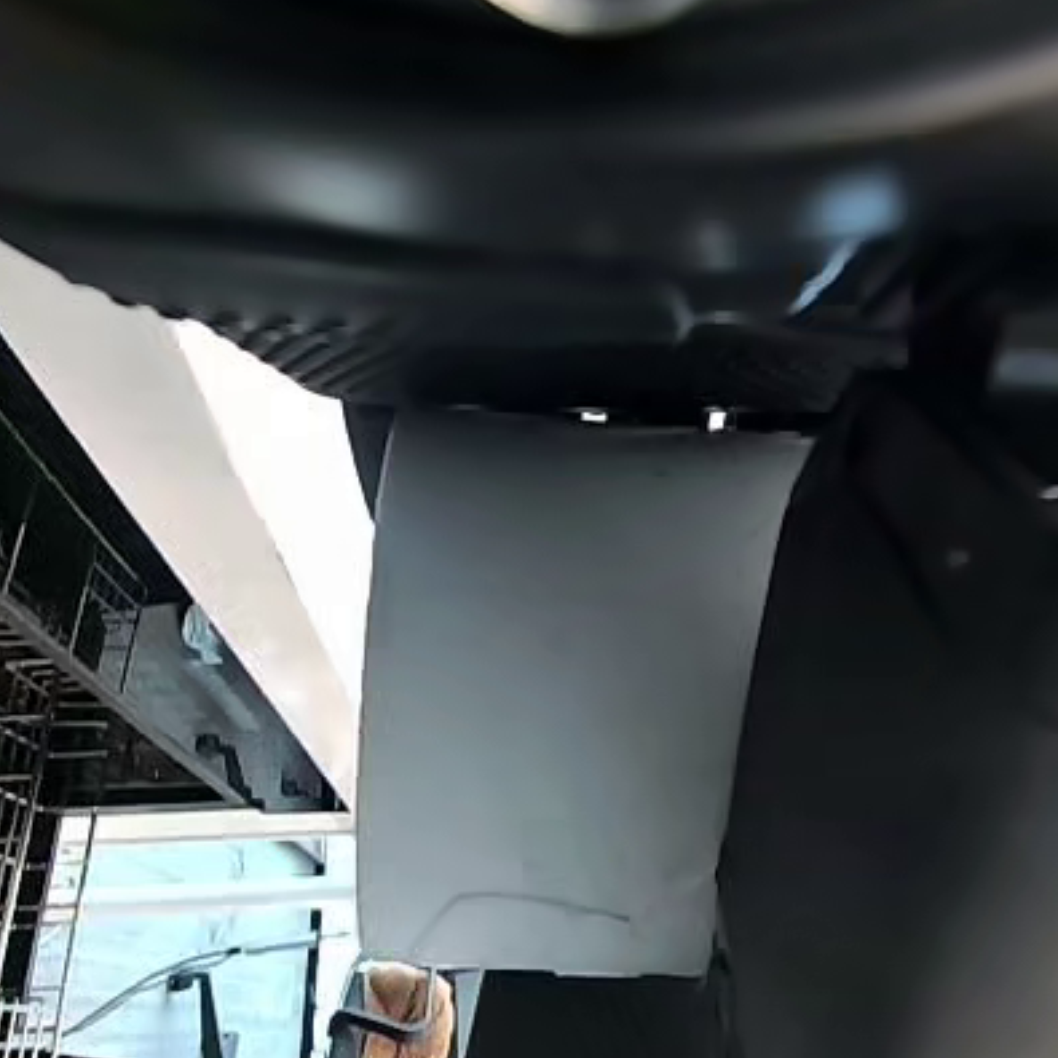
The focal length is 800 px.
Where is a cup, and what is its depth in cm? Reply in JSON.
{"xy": [542, 687], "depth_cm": 7.4}
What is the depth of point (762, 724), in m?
0.066
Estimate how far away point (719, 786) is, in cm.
7.4
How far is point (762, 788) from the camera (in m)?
0.066
